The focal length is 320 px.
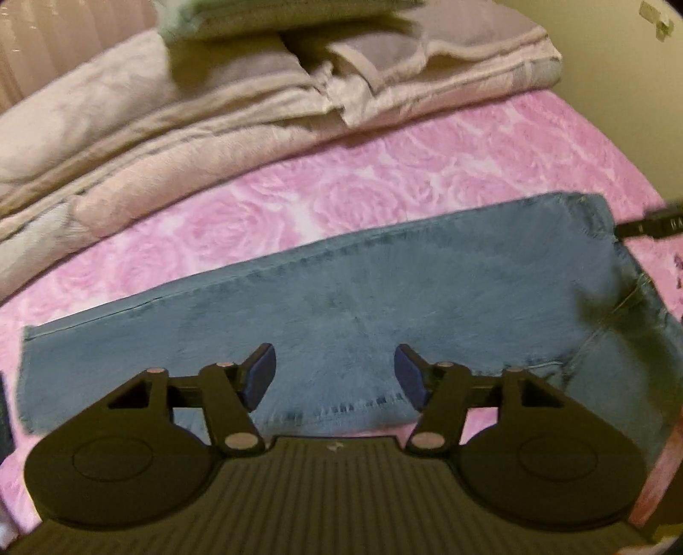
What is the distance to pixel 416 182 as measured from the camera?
0.425 metres

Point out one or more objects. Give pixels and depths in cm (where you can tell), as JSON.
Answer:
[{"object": "pink rose-patterned bedspread", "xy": [384, 184], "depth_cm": 42.1}, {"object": "wall", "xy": [619, 64]}]

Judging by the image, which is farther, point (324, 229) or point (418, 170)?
point (418, 170)

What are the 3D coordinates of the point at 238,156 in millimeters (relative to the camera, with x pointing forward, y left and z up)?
(392, 129, 156)

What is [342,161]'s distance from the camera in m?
0.443

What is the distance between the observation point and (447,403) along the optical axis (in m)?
0.075

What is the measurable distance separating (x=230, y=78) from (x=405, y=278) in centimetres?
33.9

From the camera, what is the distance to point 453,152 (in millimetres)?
466

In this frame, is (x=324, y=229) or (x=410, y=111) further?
(x=410, y=111)

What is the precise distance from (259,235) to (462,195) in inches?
11.00

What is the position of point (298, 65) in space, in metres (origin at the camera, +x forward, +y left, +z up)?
(0.384, 0.053, 0.296)

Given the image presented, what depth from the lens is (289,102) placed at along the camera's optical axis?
0.382 m

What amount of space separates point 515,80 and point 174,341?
0.799m

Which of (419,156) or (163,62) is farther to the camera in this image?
(419,156)

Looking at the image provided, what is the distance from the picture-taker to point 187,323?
314 mm

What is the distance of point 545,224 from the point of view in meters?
0.370

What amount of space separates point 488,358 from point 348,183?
0.921 feet

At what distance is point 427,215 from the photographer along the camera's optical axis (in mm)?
393
